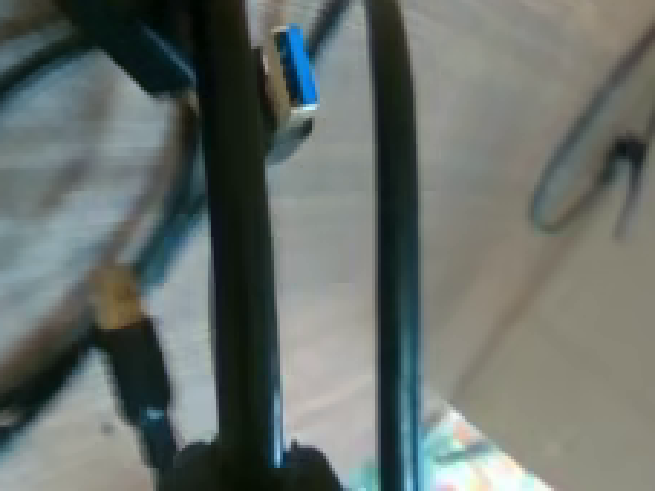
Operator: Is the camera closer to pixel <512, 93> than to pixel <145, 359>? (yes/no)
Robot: no
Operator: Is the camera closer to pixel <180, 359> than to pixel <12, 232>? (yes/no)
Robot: no
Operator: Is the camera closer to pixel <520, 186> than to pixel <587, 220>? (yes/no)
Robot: yes
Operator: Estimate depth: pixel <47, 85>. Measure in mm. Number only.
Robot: 155
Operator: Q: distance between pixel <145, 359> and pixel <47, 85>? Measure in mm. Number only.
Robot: 71
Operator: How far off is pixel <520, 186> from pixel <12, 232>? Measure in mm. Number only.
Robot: 411
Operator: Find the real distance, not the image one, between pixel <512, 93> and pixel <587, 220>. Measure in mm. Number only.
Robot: 550
